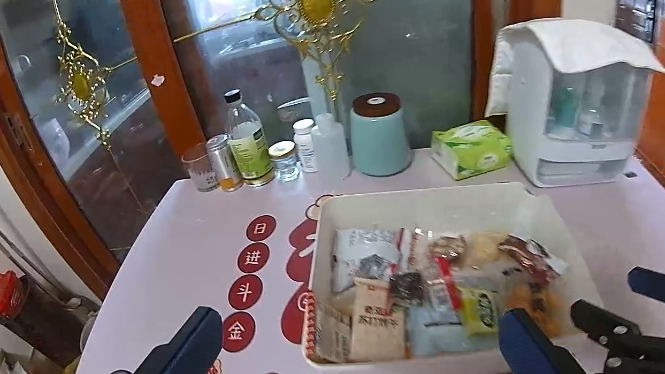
Q: Is the teal canister narrow enough to fit between fingers with a 50 mm opening? Write 1 for yes and 0 for no.
A: 0
Q: quick depth q: does the beige snack packet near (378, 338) need to go farther from the cam or closer to the cam to get to the teal canister?
A: farther
Q: With the camera as the reference point, is the green pack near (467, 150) closer or farther than the beige snack packet?
A: farther
